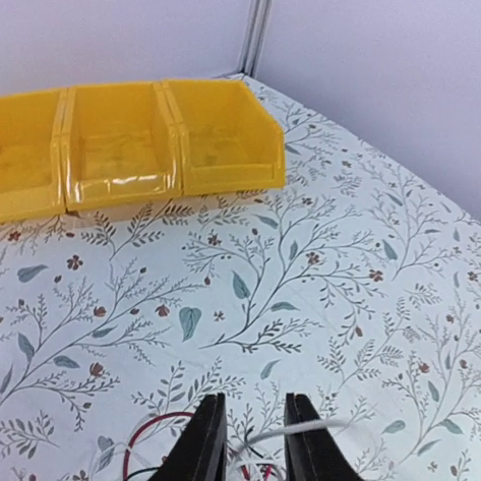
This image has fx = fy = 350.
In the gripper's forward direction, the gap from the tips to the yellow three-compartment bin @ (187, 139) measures 28.7 cm.
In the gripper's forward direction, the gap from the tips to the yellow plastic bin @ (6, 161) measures 30.3 cm.
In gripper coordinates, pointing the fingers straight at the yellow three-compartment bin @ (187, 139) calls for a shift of 7.0 cm to the left and 2.6 cm up.
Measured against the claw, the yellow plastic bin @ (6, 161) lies left.
